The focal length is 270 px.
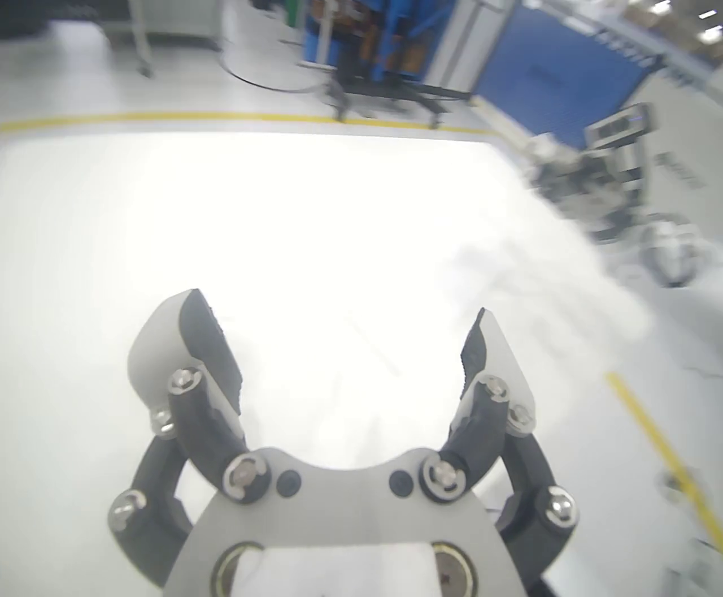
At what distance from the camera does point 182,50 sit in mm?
2171

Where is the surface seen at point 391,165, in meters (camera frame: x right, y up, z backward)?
(0.080, 0.260, -0.524)

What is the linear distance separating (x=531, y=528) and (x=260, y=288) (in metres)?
0.289

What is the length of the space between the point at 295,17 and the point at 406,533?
14.975ft

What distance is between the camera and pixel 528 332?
1.276ft

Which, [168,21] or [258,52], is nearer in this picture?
[168,21]

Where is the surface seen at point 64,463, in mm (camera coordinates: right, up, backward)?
(-210, -121, -177)

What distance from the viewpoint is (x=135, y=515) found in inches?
2.45

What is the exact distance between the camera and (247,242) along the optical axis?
1.076ft

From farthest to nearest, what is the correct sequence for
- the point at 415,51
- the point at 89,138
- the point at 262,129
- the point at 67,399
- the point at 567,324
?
1. the point at 415,51
2. the point at 262,129
3. the point at 567,324
4. the point at 89,138
5. the point at 67,399

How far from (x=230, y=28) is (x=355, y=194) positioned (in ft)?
12.640

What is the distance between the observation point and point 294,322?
0.292 m

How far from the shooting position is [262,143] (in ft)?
1.447

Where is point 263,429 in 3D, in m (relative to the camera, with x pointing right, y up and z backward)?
(-0.076, -0.114, -0.231)

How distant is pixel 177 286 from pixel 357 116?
253.5 centimetres

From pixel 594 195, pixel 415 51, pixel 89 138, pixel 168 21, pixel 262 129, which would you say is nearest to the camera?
pixel 594 195

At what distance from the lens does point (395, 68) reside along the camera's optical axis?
2.476 meters

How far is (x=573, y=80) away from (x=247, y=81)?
286.7 centimetres

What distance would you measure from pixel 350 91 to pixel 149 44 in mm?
1771

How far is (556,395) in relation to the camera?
34.6 cm

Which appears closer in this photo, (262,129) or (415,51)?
(262,129)

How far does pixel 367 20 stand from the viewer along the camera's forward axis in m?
2.244

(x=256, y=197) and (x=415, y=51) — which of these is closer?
(x=256, y=197)
